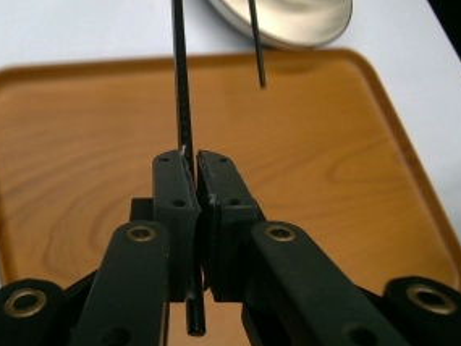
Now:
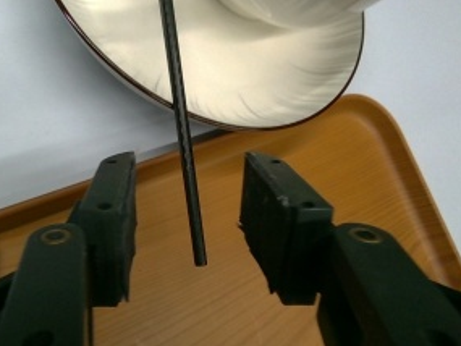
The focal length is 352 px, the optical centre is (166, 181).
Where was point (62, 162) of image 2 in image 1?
[192, 51]
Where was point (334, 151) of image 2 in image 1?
[333, 77]
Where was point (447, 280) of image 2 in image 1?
[404, 163]
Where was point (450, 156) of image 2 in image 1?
[413, 101]
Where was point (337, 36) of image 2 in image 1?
[336, 13]
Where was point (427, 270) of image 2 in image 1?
[392, 155]
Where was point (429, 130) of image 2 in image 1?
[399, 84]
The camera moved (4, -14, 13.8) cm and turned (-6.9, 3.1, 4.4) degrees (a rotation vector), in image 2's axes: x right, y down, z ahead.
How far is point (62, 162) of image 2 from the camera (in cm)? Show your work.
Same point in image 1: (192, 51)
Lens distortion: small
With the camera's turn undone = (192, 51) rotated by (6.9, -3.1, -4.4) degrees = (162, 0)
Shift in y = 0 - 162 = -162 px
Pixels from centre = 0 - 181 = -181 px
Depth = (focal length * move down - pixels from centre * move ahead) / shift = (352 * (-14) - (-181) * 13.8) / (-162) = (-4928 - (-2497.8)) / (-162) = -2430.2 / (-162) = 15.0 cm
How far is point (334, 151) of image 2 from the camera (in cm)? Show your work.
Same point in image 1: (333, 77)
Lens distortion: small
With the camera's turn undone = (333, 77) rotated by (6.9, -3.1, -4.4) degrees = (307, 20)
Shift in y = 20 - 151 = -131 px
Pixels from centre = 20 - 181 = -161 px
Depth = (focal length * move down - pixels from centre * move ahead) / shift = (352 * (-14) - (-161) * 13.8) / (-131) = (-4928 - (-2221.8)) / (-131) = -2706.2 / (-131) = 20.7 cm
